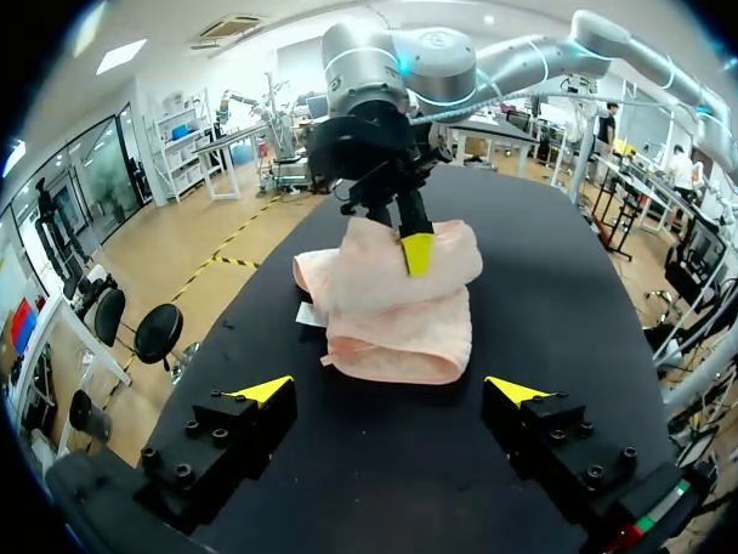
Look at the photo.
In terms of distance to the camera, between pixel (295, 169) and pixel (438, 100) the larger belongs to pixel (295, 169).
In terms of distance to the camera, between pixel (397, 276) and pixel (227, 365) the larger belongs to pixel (227, 365).
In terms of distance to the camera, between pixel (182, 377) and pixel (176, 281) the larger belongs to pixel (176, 281).
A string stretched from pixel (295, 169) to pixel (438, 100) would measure 243.7cm.
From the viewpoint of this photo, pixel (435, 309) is 25.9cm away.
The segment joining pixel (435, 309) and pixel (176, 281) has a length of 214.5cm.
